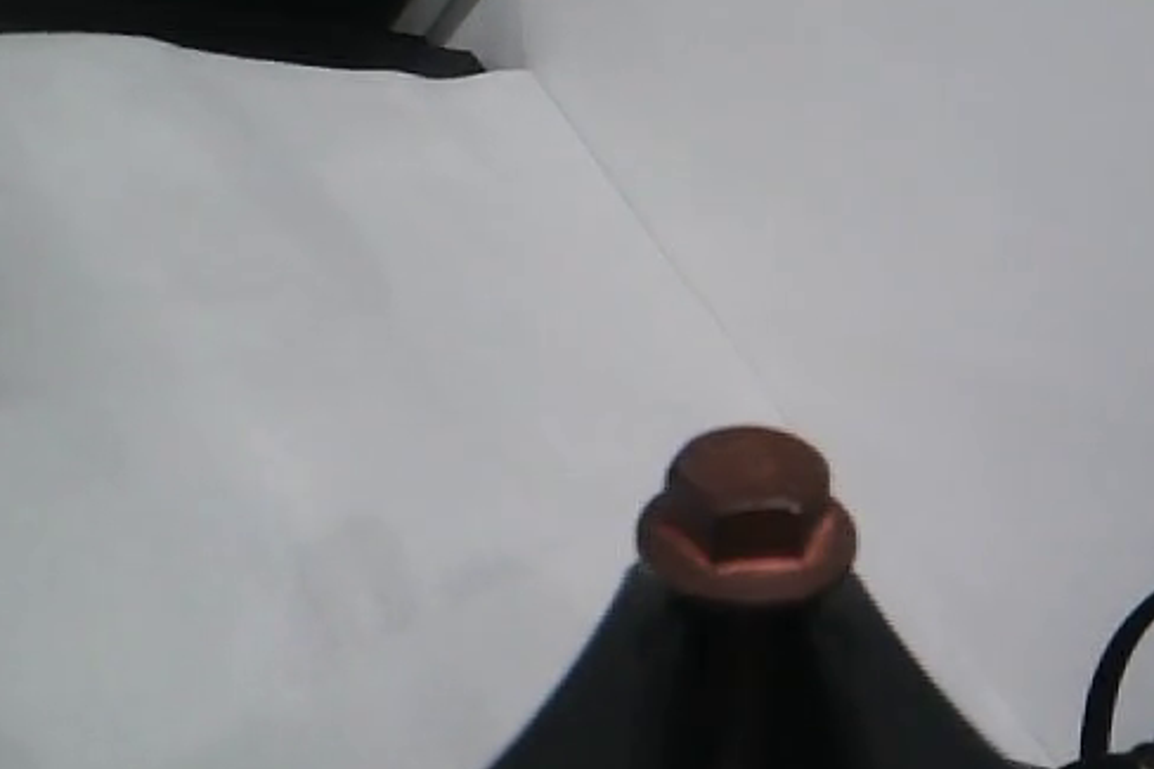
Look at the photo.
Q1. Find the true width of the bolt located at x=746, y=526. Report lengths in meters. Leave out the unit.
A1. 0.019

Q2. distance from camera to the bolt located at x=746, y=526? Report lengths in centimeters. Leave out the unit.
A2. 10.5

